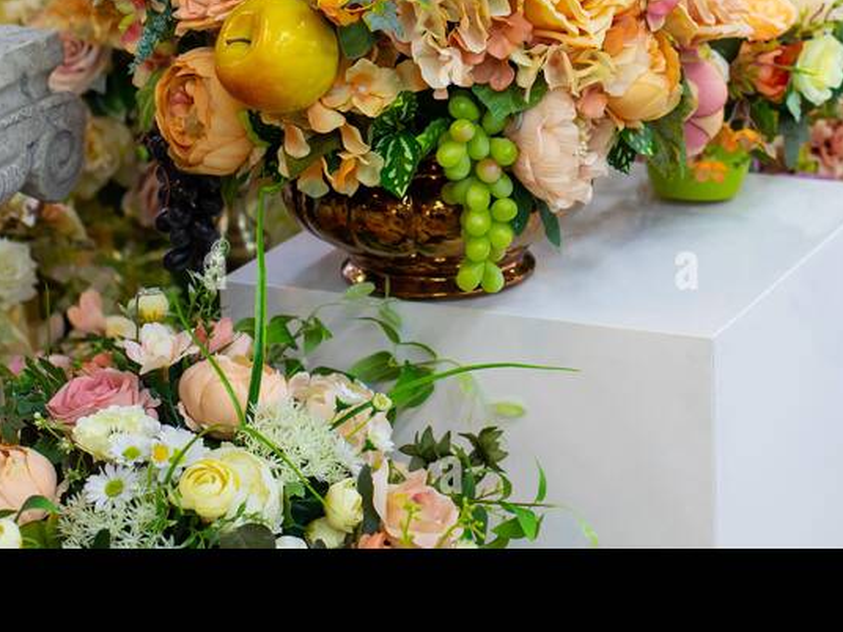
(1) For this image, determine the depth of the white display box near (673,367). Measure in m.
Solution: 2.26
(2) camera to the gold metal vase near (404,239) distance pls
Measure in m.
Solution: 2.29
(3) I'd like the distance from the camera to pixel (368,290). Measure in m.
Solution: 2.30
(4) What's the camera's distance to pixel (576,91) in m?
Solution: 2.23
(5) How far is pixel (585,253) from me, looking through this camera in m?
Solution: 2.39
(6) If I'm looking through this camera, how far away is pixel (202,82) in m?
Solution: 2.23
